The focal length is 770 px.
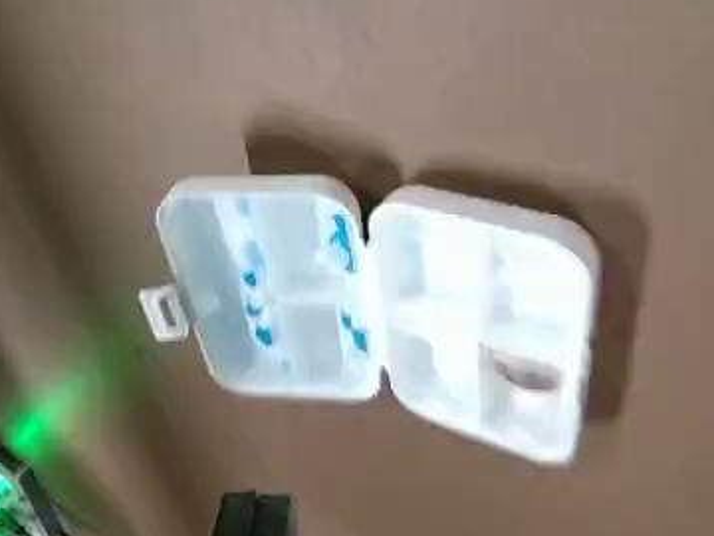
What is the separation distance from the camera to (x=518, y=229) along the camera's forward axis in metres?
0.230

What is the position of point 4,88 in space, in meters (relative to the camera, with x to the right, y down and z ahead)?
(-0.164, -0.084, 0.345)

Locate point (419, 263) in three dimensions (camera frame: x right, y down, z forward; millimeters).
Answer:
(21, -2, 263)

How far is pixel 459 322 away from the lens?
0.274 meters

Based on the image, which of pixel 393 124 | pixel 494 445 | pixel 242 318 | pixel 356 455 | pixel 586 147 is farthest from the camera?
pixel 356 455

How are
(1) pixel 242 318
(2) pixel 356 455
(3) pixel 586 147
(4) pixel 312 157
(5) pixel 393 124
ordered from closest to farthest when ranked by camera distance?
(3) pixel 586 147 → (5) pixel 393 124 → (4) pixel 312 157 → (1) pixel 242 318 → (2) pixel 356 455

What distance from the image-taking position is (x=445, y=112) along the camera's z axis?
9.37 inches

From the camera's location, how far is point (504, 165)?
240 millimetres

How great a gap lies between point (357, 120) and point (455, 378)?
0.104 meters

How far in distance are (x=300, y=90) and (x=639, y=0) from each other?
0.113 metres

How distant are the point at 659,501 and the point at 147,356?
287mm

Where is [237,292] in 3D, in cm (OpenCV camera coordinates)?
(-4.9, 1.0, 31.0)

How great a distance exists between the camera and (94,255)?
1.332 ft

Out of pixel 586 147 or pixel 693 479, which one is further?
pixel 693 479

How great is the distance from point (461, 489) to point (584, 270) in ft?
0.608

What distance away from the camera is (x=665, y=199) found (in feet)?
0.728

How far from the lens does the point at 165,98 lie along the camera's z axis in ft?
0.974

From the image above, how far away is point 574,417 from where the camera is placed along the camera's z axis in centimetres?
27.4

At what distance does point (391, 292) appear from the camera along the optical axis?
0.280 meters

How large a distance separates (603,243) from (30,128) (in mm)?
266

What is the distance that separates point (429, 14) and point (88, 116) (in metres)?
0.177

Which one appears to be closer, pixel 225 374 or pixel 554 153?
pixel 554 153

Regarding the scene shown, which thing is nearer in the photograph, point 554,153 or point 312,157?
point 554,153
